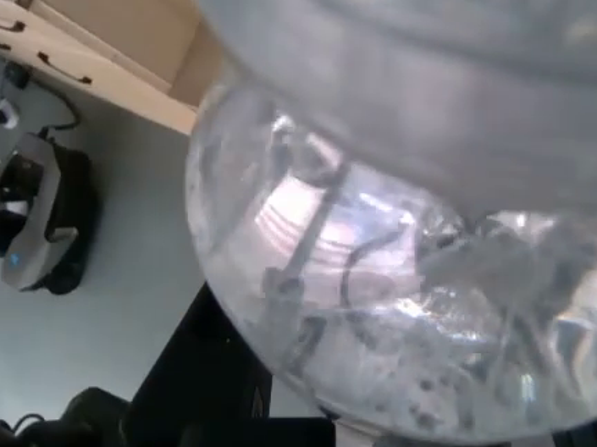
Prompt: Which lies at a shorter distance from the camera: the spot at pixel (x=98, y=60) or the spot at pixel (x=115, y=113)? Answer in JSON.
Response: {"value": "spot at pixel (x=98, y=60)"}

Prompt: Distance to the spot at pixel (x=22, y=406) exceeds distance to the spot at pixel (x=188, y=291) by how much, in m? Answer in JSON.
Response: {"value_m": 0.36}

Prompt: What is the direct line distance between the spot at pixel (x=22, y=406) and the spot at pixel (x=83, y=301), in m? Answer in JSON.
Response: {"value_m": 0.53}

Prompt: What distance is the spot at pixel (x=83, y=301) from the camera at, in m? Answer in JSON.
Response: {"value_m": 1.90}

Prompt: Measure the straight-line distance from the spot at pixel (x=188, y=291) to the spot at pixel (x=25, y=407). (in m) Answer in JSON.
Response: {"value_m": 0.96}

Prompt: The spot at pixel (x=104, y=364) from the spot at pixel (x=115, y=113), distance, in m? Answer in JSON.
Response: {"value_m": 1.03}

